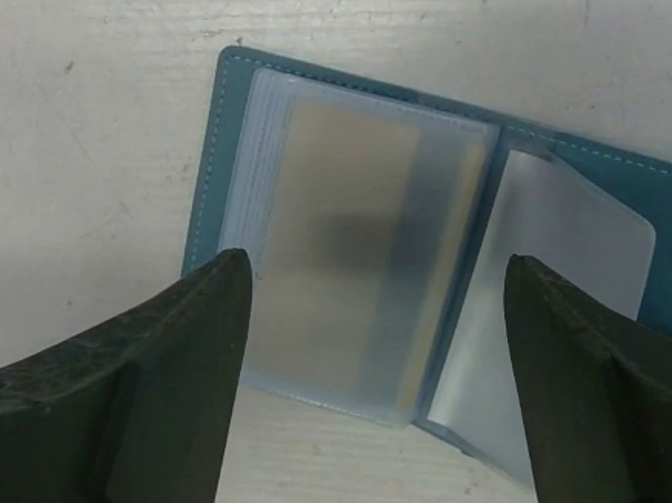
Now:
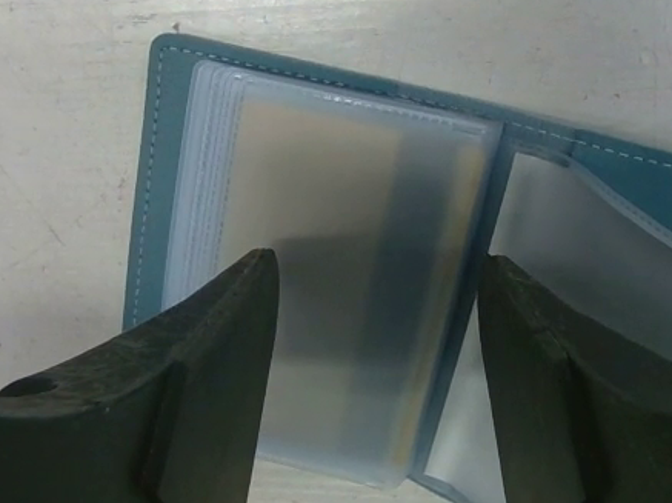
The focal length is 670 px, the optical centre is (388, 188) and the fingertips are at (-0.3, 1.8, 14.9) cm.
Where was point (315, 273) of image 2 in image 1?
[345, 244]
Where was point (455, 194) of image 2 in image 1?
[461, 181]
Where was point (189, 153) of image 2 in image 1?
[246, 143]
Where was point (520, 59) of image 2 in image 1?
[515, 75]
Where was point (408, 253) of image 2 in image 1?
[421, 228]
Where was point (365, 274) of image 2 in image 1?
[385, 246]
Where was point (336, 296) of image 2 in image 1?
[359, 265]
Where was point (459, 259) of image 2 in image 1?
[462, 235]
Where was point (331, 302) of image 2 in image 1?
[356, 268]
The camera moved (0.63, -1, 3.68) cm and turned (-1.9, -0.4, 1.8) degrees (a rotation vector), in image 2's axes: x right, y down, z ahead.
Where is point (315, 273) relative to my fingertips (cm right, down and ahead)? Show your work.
Match in image 1: (345, 244)
Lens distortion: small
With the camera's turn undone = (345, 244) rotated by (1.9, 0.4, -1.8) degrees = (351, 223)
Shift in y = 223 - 273 = -50 px
Pixels from centre = 223 - 188 = 35 px
Depth = (focal length * move down - pixels from centre * move ahead) / shift = (670 * (-1) - 35 * 3.68) / (-50) = (-670 - 128.8) / (-50) = -798.8 / (-50) = 16.0 cm
Right of the camera = (x - centre x) * depth / focal length = (315 - 388) * 16.0 / 670 = -1.7 cm
Down from the camera = (y - centre y) * depth / focal length = (273 - 188) * 16.0 / 670 = 2.0 cm
From the fingertips = (right, down, depth) - fingertips = (-1.7, 2.0, 16.0) - (-0.3, 1.8, 14.9) = (-1.4, 0.2, 1.1) cm
Between the fingers? maybe
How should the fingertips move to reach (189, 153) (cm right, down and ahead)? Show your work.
Match in image 1: (246, 143)
Lens distortion: small
With the camera's turn undone = (246, 143) rotated by (1.9, 0.4, -1.8) degrees = (249, 125)
Shift in x = 249 - 189 = 60 px
Pixels from centre = 249 - 388 = -139 px
Depth = (focal length * move right - pixels from centre * move ahead) / shift = (670 * 0.63 - (-139) * 3.68) / 60 = (422.1 - (-511.52)) / 60 = 933.62 / 60 = 15.6 cm
Right of the camera = (x - centre x) * depth / focal length = (189 - 388) * 15.6 / 670 = -4.6 cm
Down from the camera = (y - centre y) * depth / focal length = (153 - 188) * 15.6 / 670 = -0.8 cm
From the fingertips = (right, down, depth) - fingertips = (-4.6, -0.8, 15.6) - (-0.3, 1.8, 14.9) = (-4.3, -2.6, 0.7) cm
Between the fingers? no
